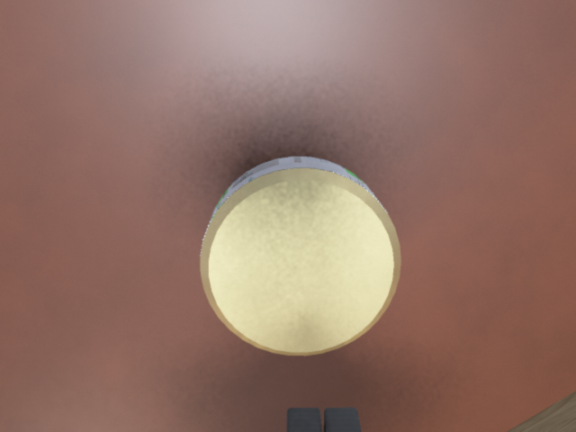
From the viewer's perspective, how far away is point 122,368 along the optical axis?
0.890ft

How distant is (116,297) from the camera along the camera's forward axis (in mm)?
260

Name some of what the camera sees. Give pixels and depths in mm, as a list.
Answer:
- can (300, 256): 219 mm

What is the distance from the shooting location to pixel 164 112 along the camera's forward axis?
0.236 m

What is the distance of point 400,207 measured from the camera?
0.251m

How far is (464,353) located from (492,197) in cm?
8.3

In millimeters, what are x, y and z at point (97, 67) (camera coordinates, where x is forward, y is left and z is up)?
(229, 82, 64)

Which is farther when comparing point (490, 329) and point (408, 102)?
point (490, 329)

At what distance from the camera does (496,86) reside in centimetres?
23.7

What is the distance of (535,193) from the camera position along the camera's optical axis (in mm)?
251

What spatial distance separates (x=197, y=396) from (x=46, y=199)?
12.4cm

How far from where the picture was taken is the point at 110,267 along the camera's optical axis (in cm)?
25.6

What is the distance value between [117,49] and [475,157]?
166mm

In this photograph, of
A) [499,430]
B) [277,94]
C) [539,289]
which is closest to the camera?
[277,94]

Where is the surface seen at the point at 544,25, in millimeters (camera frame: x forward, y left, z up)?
(230, -110, 82)

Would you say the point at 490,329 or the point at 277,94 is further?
the point at 490,329

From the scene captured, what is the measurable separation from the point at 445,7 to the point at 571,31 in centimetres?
5.7

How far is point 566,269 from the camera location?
10.35 inches
